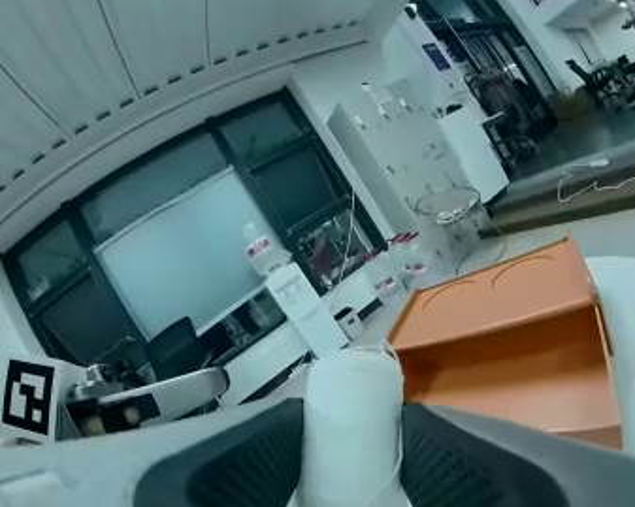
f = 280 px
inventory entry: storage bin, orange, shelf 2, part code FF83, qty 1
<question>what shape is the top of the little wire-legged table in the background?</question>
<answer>it's round.</answer>
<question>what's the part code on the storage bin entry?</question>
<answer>it's FF83</answer>
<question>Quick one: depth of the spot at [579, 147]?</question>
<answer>Approx. 227 centimeters</answer>
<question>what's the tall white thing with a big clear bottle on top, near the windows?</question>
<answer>it's a water dispenser.</answer>
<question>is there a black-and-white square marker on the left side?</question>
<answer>yes, there is</answer>
